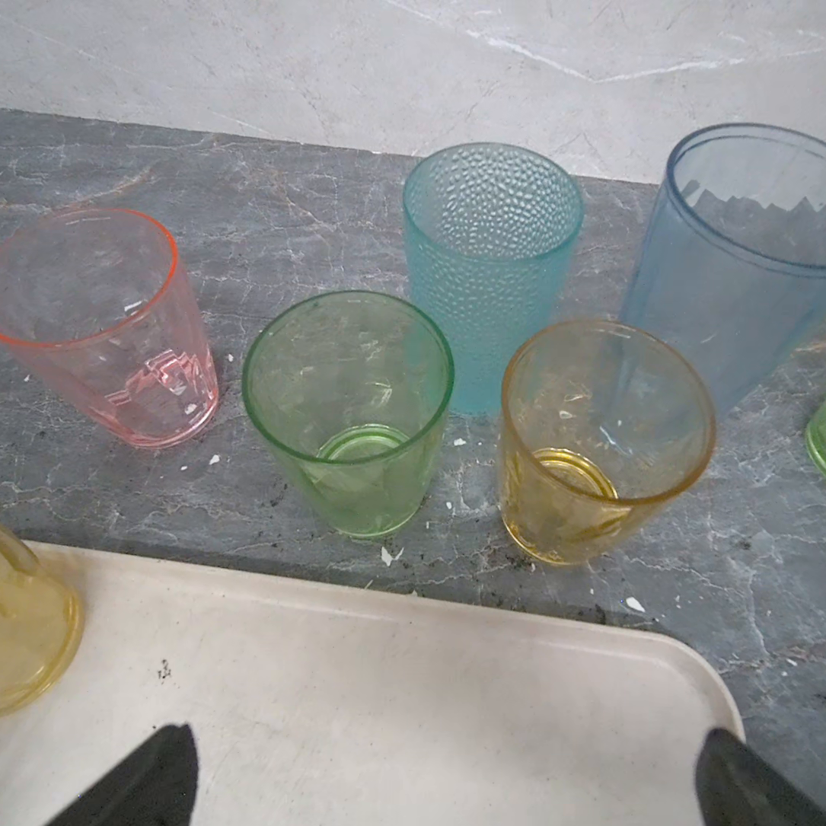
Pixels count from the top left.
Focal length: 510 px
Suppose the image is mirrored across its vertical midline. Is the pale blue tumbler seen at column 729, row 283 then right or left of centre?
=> left
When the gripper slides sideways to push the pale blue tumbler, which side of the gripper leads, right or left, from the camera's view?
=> right
